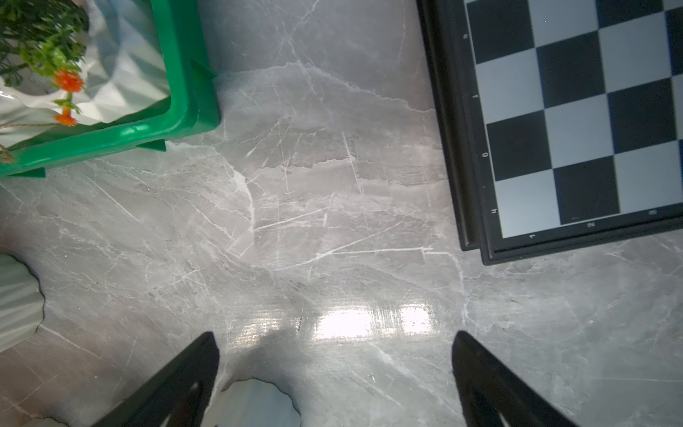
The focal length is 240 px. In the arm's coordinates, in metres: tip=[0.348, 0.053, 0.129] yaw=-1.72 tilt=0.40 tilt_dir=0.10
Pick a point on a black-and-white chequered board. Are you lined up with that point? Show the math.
Black-and-white chequered board: pixel (576, 111)
Spot straight below the gripper: (350, 260)
Offset right in the image ≈ 0.143 m
Offset up in the image ≈ 0.104 m
Image right, in the arm's axes = (cos(yaw), sin(yaw)) = (cos(-1.72), sin(-1.72)) = (-0.149, -0.989)
Image up, in the arm's axes = (-sin(yaw), cos(yaw)) = (0.989, -0.149)
Move = offset right × image right + offset up × image up = 0.143 × (-0.149, -0.989) + 0.104 × (0.989, -0.149) = (0.082, -0.157) m
Goal = tip + move = (0.348, 0.053) + (0.082, -0.157) = (0.430, -0.104) m
Distance to move = √(0.082² + (-0.157)²) = 0.177 m
Lined up (within 0.02 m)? 0.177 ≥ 0.02, so no
